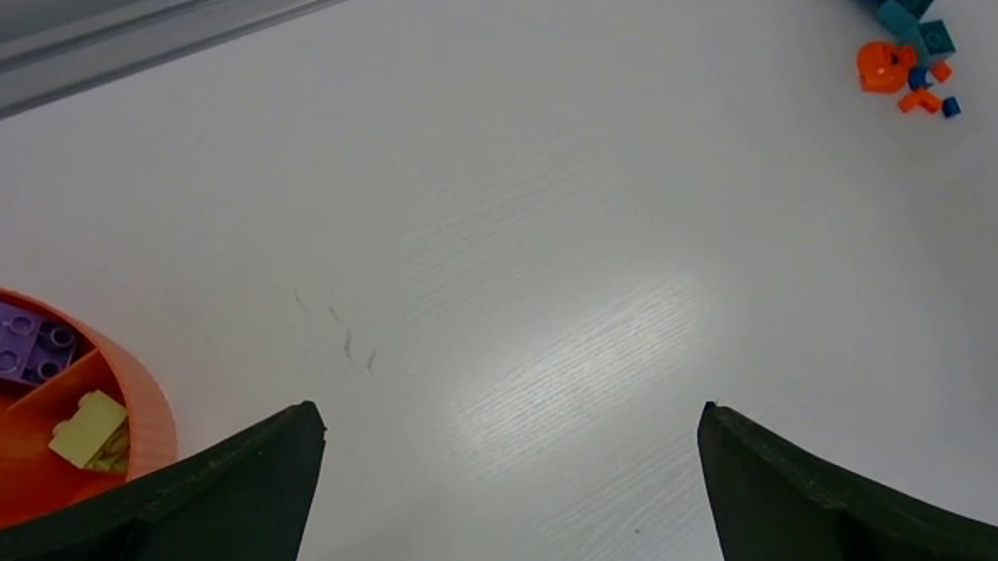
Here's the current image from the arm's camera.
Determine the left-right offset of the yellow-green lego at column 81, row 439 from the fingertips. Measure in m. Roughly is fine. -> My estimate is 0.20 metres to the left.
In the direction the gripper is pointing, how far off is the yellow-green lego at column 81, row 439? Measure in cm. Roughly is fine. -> Close to 7 centimetres.
